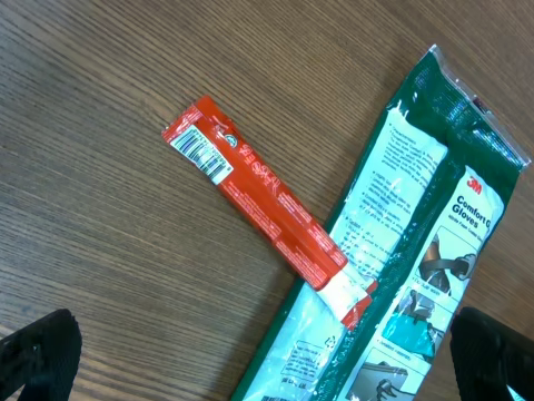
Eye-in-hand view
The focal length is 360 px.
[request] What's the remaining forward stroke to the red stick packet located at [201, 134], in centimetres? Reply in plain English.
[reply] Estimated 11.8 cm.
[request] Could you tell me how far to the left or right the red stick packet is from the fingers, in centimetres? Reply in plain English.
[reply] 3.5 cm to the left to line up with the red stick packet.
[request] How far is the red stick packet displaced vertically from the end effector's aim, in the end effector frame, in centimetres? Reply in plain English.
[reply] 1.9 cm up.
